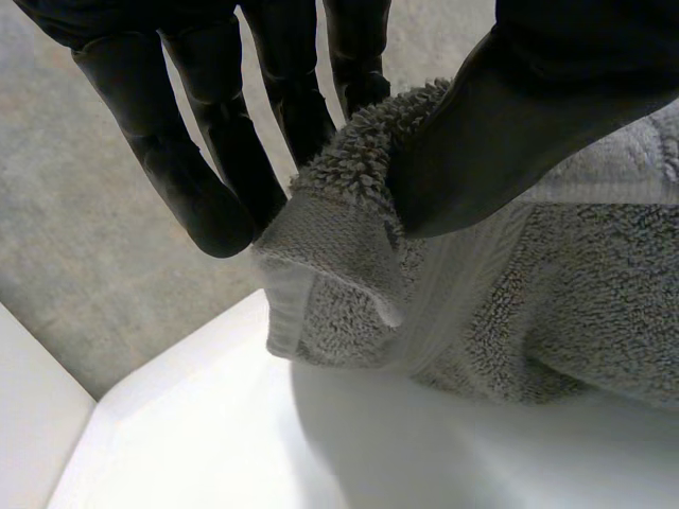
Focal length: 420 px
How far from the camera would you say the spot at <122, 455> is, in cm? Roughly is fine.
46cm.
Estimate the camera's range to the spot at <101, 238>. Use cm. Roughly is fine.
62cm.
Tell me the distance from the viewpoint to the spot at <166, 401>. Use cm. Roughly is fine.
52cm.
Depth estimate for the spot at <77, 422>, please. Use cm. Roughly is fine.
58cm.
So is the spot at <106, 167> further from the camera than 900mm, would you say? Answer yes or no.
No.
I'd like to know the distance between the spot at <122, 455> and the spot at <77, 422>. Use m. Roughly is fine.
0.18m.
